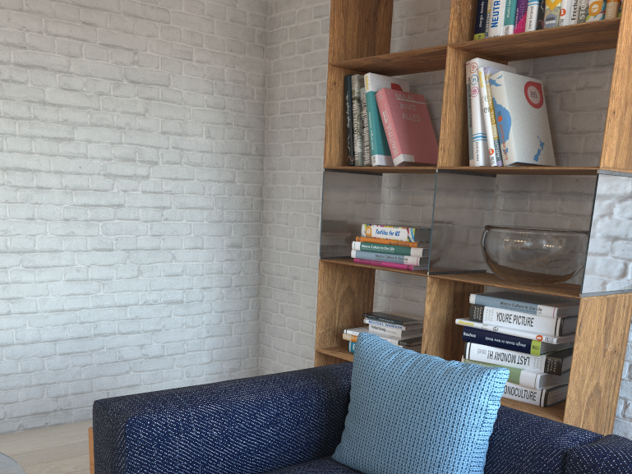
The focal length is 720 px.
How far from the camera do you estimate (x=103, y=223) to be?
3721 mm

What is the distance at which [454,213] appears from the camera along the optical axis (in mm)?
2897

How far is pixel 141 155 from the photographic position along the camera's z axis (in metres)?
3.85

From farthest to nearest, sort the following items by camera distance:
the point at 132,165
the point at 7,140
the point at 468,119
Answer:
the point at 132,165 → the point at 7,140 → the point at 468,119

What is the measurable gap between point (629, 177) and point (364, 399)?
1.18 m

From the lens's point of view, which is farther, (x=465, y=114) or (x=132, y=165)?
(x=132, y=165)

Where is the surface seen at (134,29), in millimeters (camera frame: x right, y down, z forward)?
(-884, -985, 3799)

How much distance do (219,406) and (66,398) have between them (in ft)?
6.38

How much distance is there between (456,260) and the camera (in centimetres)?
293

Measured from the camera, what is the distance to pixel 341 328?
345 cm

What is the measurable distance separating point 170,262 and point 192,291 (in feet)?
0.70

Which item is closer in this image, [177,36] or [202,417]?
[202,417]

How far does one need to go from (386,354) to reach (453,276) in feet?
2.83

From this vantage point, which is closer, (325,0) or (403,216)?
(403,216)

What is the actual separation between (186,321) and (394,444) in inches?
92.6

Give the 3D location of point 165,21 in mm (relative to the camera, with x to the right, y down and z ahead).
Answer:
(-750, -1046, 3902)

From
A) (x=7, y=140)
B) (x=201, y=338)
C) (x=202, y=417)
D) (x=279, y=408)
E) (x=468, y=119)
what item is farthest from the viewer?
(x=201, y=338)

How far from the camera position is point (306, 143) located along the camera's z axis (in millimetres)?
4056

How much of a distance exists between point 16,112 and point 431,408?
251cm

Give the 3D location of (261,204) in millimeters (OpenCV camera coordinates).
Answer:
(-318, -179, 4348)

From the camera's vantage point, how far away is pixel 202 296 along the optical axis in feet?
13.5

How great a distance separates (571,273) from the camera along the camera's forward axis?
259 cm

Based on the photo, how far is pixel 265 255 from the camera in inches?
171
